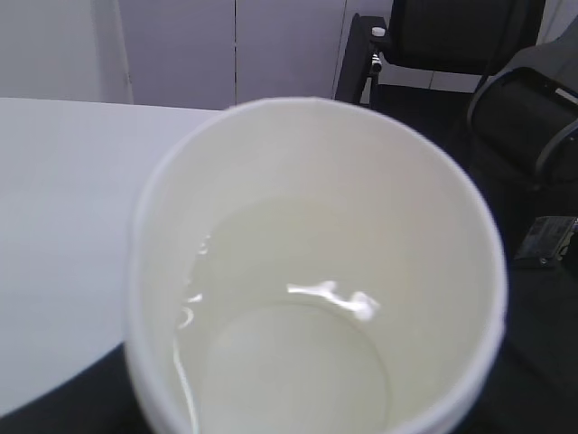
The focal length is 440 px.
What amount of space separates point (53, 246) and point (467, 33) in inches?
53.27

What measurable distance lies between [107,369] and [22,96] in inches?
44.96

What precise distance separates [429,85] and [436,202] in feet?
5.869

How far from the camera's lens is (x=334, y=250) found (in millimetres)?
130

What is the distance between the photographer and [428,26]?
4.481 ft

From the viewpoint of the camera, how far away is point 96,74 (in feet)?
4.759

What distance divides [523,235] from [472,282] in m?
0.353

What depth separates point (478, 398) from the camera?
0.230 feet

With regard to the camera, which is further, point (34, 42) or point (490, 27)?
point (490, 27)

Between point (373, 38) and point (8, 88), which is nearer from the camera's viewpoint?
point (8, 88)

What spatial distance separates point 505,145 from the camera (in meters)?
0.353

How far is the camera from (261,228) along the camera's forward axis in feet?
0.408

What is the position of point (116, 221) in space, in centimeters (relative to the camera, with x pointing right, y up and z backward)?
(-17.3, -2.0, -44.9)

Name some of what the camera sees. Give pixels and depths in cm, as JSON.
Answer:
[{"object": "black office chair", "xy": [452, 37], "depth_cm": 138.8}]

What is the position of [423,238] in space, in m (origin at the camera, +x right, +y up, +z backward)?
(0.032, -0.009, -0.107)

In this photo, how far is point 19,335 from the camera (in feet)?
1.137

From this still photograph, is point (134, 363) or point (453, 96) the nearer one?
point (134, 363)

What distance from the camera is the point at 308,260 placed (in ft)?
0.433
